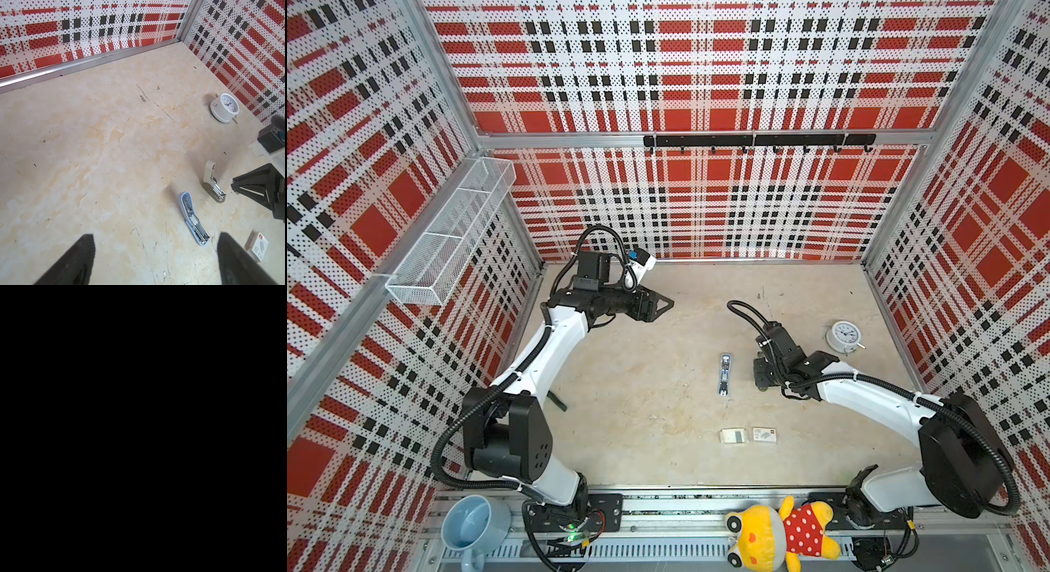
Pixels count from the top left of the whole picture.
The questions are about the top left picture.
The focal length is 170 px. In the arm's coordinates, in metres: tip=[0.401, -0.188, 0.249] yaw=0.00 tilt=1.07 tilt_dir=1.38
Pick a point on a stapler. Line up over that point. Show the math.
Stapler: at (192, 219)
Where the gripper would land: (107, 258)
Error right in the picture ≈ 0.164 m
Error up in the picture ≈ 0.064 m
Picture right, in the arm's axes = (cos(yaw), sin(yaw)) = (cos(0.00), sin(0.00)) = (1.000, 0.000)
Picture up, in the arm's axes = (-sin(yaw), cos(yaw)) = (0.000, 1.000)
Move = error right · picture right + error up · picture up = 0.164 · (1.000, 0.000) + 0.064 · (0.000, 1.000) = (0.164, 0.064) m
Goal = tip + move = (0.401, -0.188) + (0.164, 0.064) = (0.565, -0.124) m
Distance to move = √(0.164² + 0.064²) = 0.176 m
Already lined up (within 0.02 m)? 0.176 ≥ 0.02, so no
